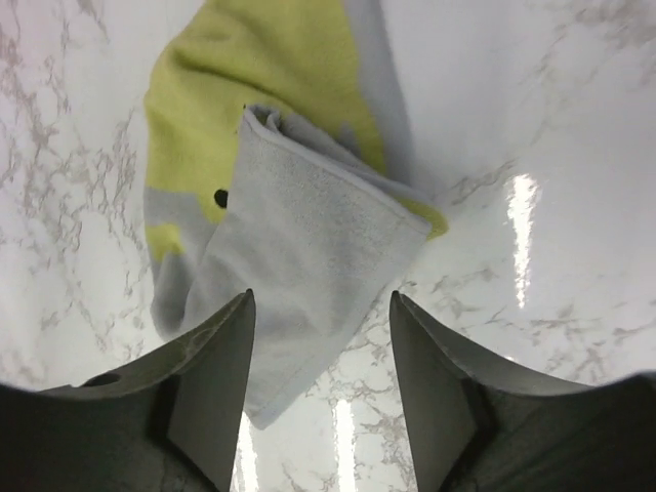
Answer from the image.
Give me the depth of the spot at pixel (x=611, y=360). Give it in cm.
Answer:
Approximately 22.8 centimetres.
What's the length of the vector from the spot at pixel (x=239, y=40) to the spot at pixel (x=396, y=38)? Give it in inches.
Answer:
Approximately 3.6 inches.
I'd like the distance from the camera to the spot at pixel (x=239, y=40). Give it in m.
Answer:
Approximately 0.236 metres.
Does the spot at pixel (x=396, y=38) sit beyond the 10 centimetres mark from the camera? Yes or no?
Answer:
Yes.
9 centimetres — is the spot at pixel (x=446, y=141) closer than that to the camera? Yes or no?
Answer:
No.
